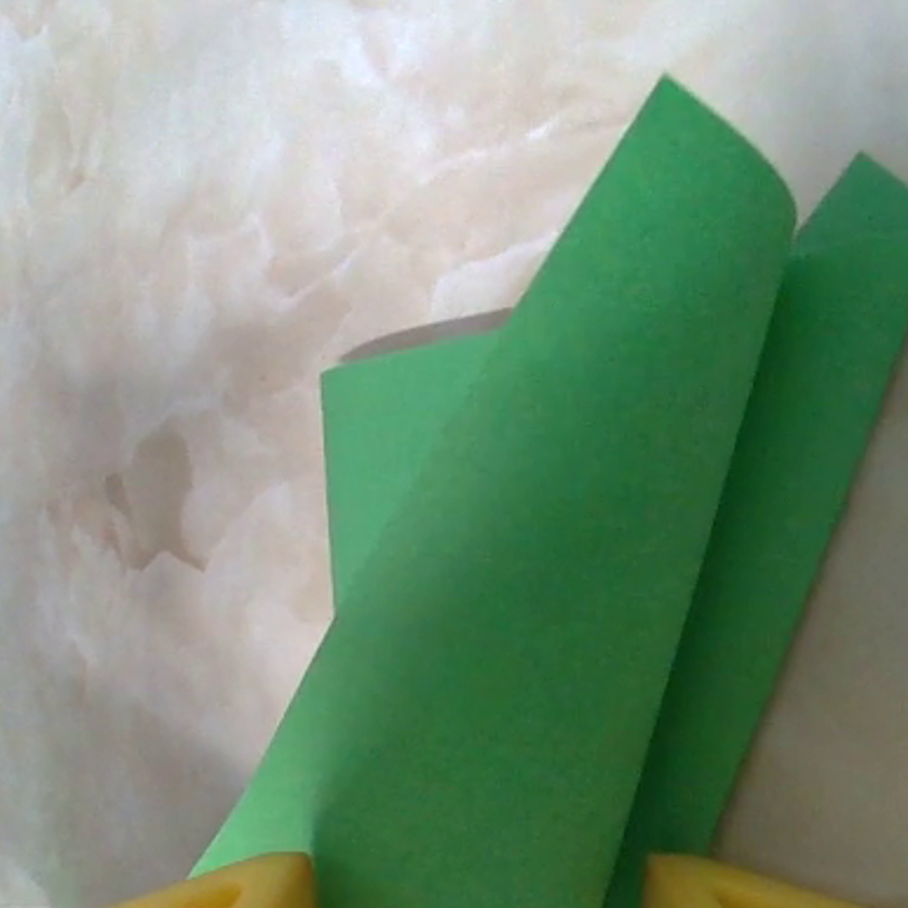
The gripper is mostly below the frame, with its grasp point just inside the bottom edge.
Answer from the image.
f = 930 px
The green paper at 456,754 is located 1.9 centimetres from the end effector's fingertips.
